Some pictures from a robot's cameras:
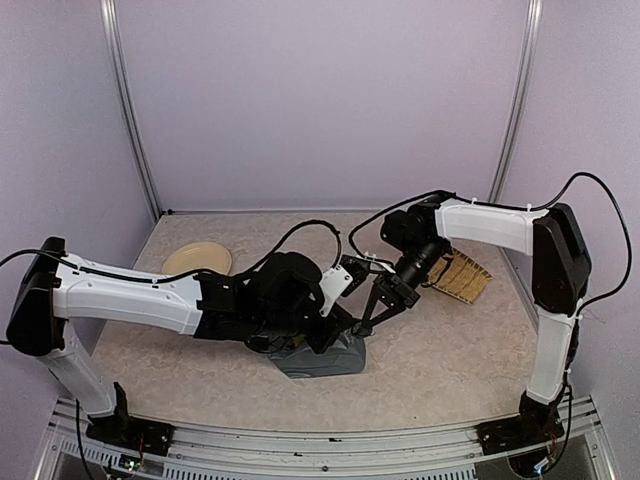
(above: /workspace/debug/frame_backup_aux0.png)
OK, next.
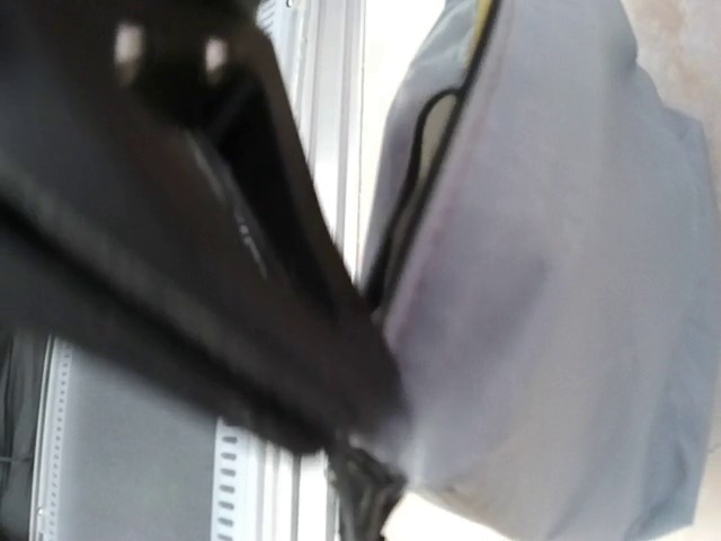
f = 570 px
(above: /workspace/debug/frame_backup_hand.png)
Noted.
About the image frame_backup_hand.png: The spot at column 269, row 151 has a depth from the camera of 9 centimeters.
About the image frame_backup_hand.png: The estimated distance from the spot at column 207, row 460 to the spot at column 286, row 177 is 34 centimeters.
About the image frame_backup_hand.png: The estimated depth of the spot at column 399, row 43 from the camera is 34 centimeters.
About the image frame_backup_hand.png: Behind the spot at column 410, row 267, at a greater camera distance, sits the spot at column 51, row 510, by 51 centimeters.
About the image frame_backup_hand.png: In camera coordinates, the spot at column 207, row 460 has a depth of 38 centimeters.
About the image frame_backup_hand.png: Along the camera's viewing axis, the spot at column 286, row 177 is 9 centimeters out.
